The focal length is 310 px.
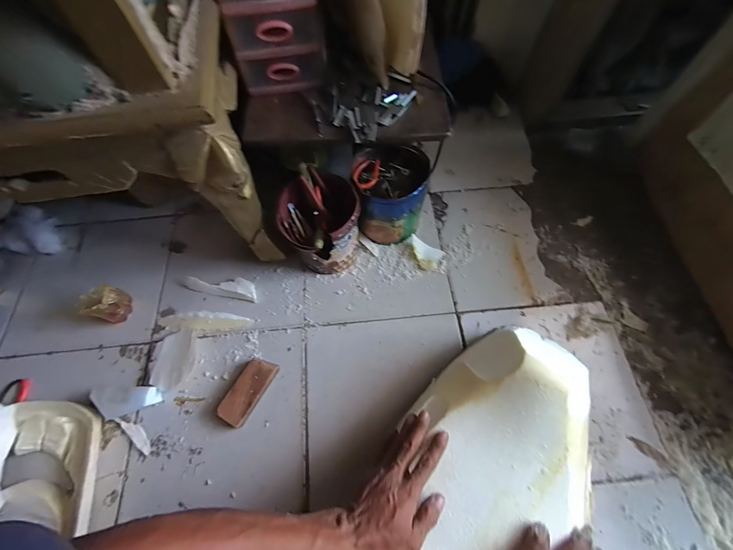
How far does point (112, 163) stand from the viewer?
14.34 inches

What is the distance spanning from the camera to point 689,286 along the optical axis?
61.9 cm

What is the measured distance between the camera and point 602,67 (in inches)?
29.54

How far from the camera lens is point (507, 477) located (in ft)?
1.300

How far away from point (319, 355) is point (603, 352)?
52.4 cm

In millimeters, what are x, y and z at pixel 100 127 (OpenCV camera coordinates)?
(-279, -154, 322)

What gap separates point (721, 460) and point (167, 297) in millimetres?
1033

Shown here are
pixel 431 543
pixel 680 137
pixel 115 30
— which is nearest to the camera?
pixel 115 30

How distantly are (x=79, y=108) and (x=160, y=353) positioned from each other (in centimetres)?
41.5

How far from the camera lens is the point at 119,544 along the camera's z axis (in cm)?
25.7

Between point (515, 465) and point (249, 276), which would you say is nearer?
point (515, 465)

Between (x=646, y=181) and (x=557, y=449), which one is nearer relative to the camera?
(x=557, y=449)

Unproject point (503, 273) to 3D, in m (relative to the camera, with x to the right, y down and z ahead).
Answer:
(0.283, -0.004, 0.636)

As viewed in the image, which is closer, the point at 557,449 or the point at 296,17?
the point at 557,449

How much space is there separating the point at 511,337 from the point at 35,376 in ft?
2.743

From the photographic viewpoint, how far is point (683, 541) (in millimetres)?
456

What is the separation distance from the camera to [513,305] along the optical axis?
60.9cm

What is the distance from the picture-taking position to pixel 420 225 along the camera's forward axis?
68.9cm

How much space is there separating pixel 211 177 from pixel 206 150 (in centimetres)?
3.8

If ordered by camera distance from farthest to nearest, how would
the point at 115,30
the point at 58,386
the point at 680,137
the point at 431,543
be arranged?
1. the point at 680,137
2. the point at 58,386
3. the point at 431,543
4. the point at 115,30

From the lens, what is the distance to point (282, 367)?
56.7 cm

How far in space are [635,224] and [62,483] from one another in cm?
118.1

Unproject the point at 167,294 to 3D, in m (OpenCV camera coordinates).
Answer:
(-0.414, 0.041, 0.641)
